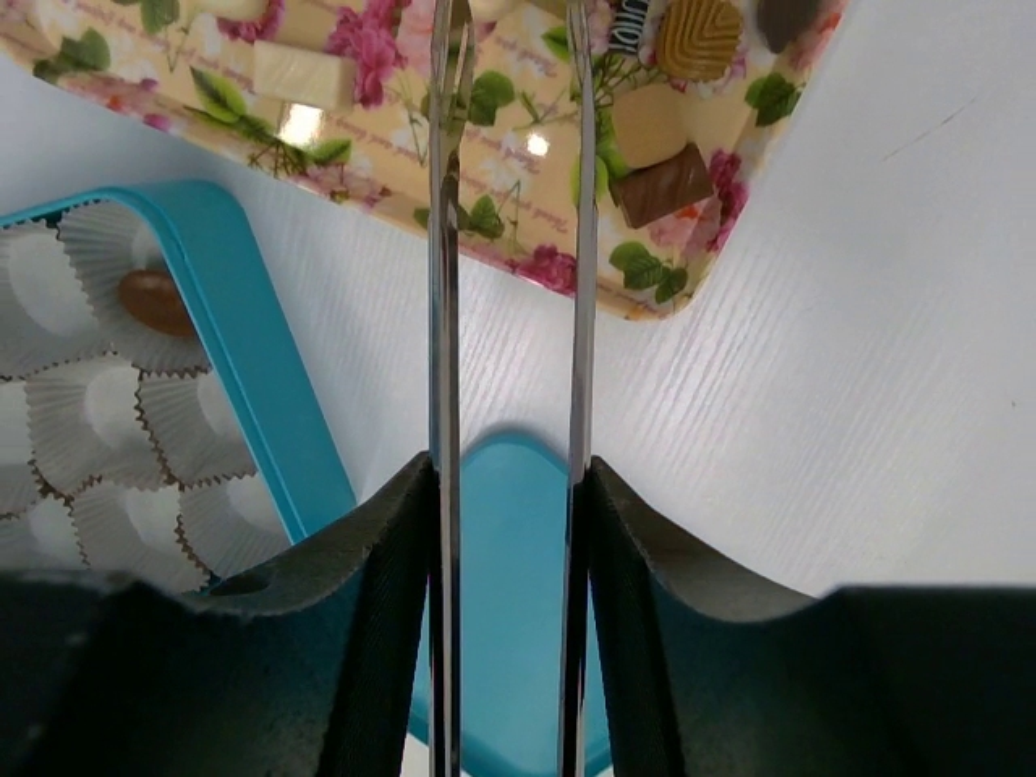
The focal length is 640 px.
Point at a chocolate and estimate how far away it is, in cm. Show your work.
Pixel: (653, 193)
Endpoints: (620, 209), (707, 166)
Size in pixels = √((707 − 620)² + (209 − 166)²) = 97 px
Real size ≈ 3.5 cm
Depth = focal length × real size / size in pixels = 640 × 3.5 / 97 = 23.1 cm
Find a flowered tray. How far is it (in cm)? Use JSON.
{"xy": [164, 63], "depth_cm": 24.9}
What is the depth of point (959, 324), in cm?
26.3
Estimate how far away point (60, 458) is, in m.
0.29
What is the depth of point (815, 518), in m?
0.30
